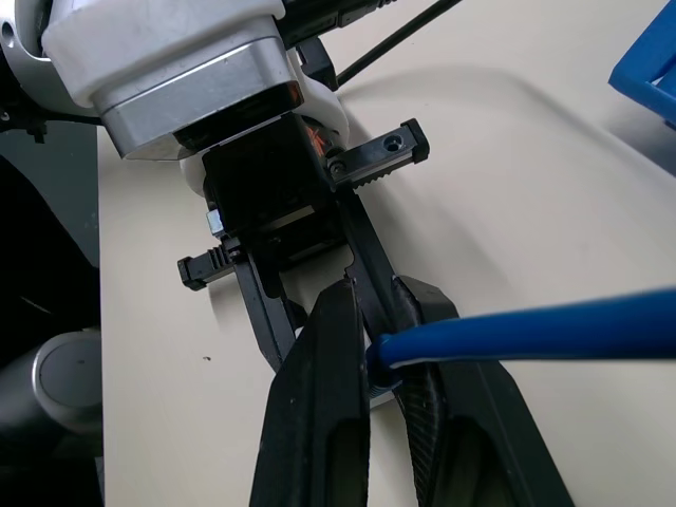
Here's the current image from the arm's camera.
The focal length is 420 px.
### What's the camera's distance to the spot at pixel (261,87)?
74 millimetres

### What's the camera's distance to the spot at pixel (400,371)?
78 millimetres

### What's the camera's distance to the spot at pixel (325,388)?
62 millimetres

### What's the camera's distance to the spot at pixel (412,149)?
131 millimetres

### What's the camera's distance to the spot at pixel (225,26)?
72 millimetres

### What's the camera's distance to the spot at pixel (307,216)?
134 millimetres

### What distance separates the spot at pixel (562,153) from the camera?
188 millimetres

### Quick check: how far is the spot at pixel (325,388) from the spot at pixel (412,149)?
91 millimetres

